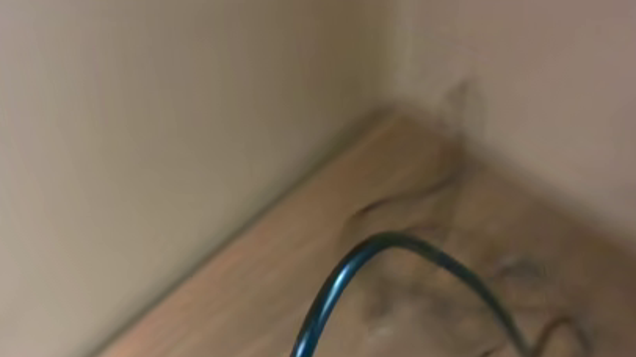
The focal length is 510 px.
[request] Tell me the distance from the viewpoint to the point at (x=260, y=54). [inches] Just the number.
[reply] 17.4
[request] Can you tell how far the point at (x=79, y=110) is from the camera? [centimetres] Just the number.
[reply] 34.5
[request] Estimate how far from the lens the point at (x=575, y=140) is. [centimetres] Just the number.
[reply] 50.2
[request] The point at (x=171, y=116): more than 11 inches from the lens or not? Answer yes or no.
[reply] yes
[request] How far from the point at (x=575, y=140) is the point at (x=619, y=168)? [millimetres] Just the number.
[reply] 46
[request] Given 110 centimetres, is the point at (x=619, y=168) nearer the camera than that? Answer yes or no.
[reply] yes
